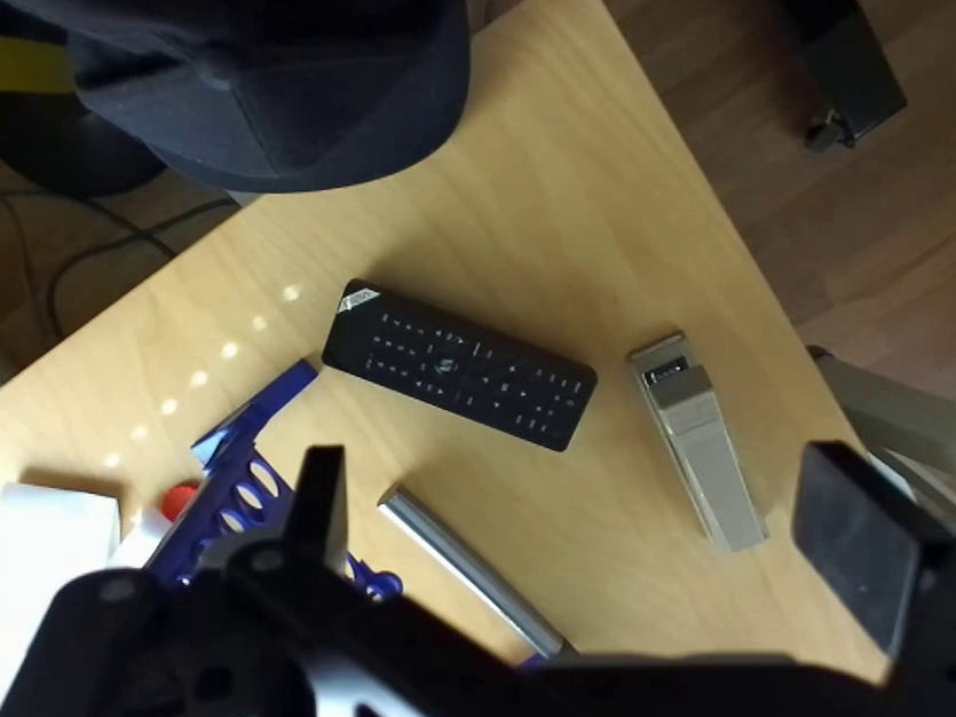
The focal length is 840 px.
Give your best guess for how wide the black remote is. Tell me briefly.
Edge to edge, the black remote spans 0.055 m.

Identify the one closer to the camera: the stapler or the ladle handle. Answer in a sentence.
Checking the stapler against the ladle handle, the one with less depth is the stapler.

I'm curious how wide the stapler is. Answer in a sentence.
From the image, the width of the stapler is estimated at 0.033 m.

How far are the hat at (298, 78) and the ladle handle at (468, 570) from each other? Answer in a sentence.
distance from the hat to the ladle handle is roughly 0.350 m

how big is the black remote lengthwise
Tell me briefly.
Physically, the black remote is about 0.158 m in length.

